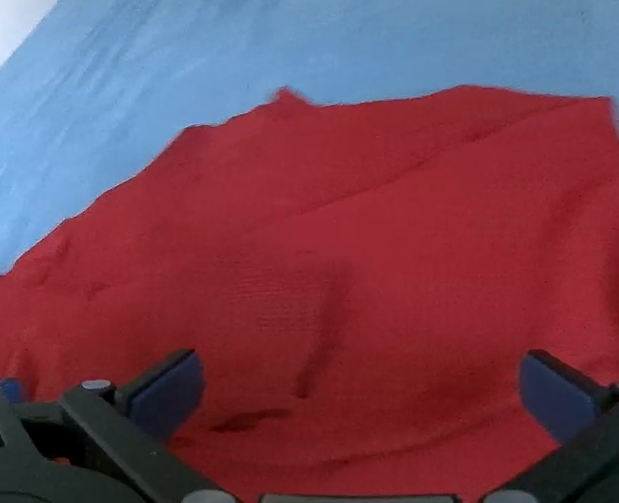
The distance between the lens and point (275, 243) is 28 centimeters.
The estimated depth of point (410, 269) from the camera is 24 centimeters.
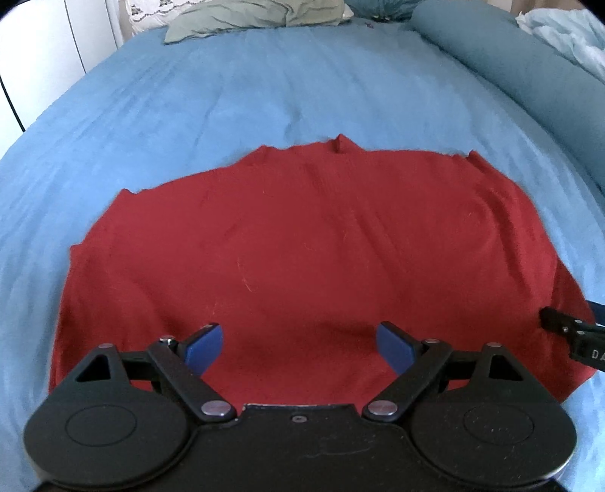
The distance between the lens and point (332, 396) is 15 centimeters.
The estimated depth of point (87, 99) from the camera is 43 centimeters.
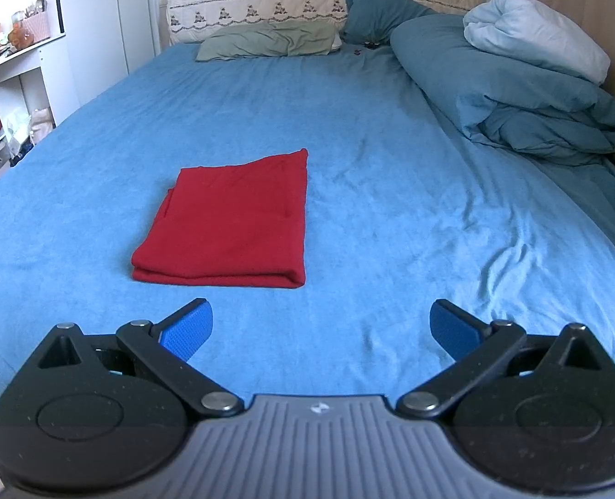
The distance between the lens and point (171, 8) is 149 centimeters.
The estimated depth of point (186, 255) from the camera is 47 centimeters.
